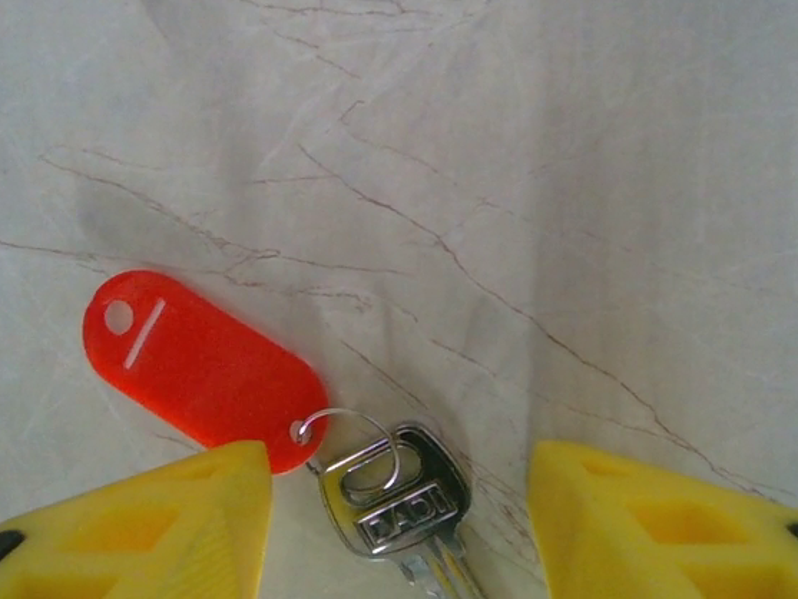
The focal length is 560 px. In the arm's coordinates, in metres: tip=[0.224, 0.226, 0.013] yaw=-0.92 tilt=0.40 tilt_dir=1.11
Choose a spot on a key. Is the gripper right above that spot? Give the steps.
Key: at (396, 496)
Going straight down, the gripper lands at: (402, 459)
Gap right in the picture ≈ -0.001 m
Gap up in the picture ≈ -0.007 m
Picture right, in the arm's axes = (cos(yaw), sin(yaw)) = (cos(-0.92), sin(-0.92)) = (0.606, -0.796)
Picture up, in the arm's axes = (-sin(yaw), cos(yaw)) = (0.796, 0.606)
Move = gap right × picture right + gap up × picture up = -0.001 × (0.606, -0.796) + (-0.007) × (0.796, 0.606) = (-0.006, -0.003) m
New position = tip + move = (0.224, 0.226) + (-0.006, -0.003) = (0.218, 0.223) m
Distance to move = √((-0.006)² + (-0.003)²) = 0.007 m
Lined up (within 0.02 m)? 0.007 < 0.02, so yes
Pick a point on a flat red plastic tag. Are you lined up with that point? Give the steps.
Flat red plastic tag: at (196, 369)
Going straight down, the gripper lands at: (402, 459)
Gap right in the picture ≈ -0.036 m
Gap up in the picture ≈ 0.015 m
Picture right, in the arm's axes = (cos(yaw), sin(yaw)) = (cos(-0.92), sin(-0.92)) = (0.606, -0.796)
Picture up, in the arm's axes = (-sin(yaw), cos(yaw)) = (0.796, 0.606)
Move = gap right × picture right + gap up × picture up = -0.036 × (0.606, -0.796) + 0.015 × (0.796, 0.606) = (-0.010, 0.038) m
New position = tip + move = (0.224, 0.226) + (-0.010, 0.038) = (0.214, 0.264) m
Distance to move = √((-0.010)² + 0.038²) = 0.039 m
Lined up (within 0.02 m)? 0.039 ≥ 0.02, so no
